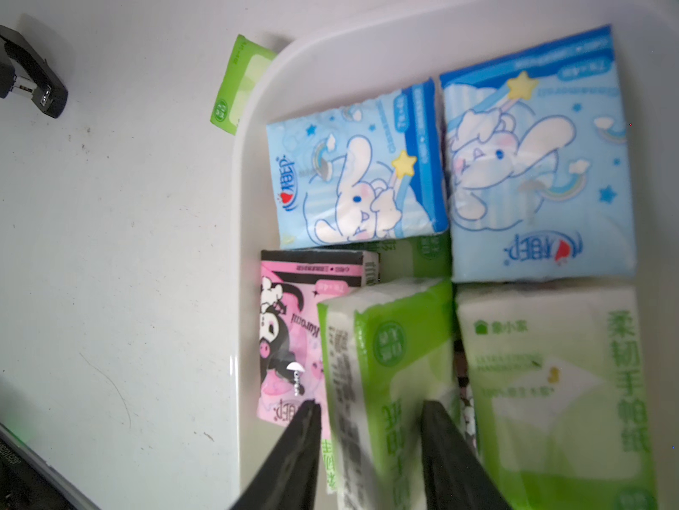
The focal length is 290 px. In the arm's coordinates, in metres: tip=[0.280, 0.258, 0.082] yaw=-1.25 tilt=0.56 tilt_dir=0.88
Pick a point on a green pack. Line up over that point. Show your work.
Green pack: pixel (396, 353)
Where the gripper would land: (364, 416)
Offset right in the picture ≈ 0.014 m
Offset up in the picture ≈ 0.025 m
Picture right, in the arm's axes = (cos(yaw), sin(yaw)) = (cos(-1.25), sin(-1.25)) = (0.315, -0.949)
Picture up, in the arm's axes = (-sin(yaw), cos(yaw)) = (0.949, 0.315)
Move = offset right × picture right + offset up × picture up = 0.014 × (0.315, -0.949) + 0.025 × (0.949, 0.315) = (0.028, -0.005) m
Target = tip + move = (0.280, 0.258) + (0.028, -0.005) = (0.308, 0.253) m
Length of the move = √(0.028² + (-0.005)²) = 0.028 m
Already lined up (within 0.02 m)? 0.028 ≥ 0.02, so no
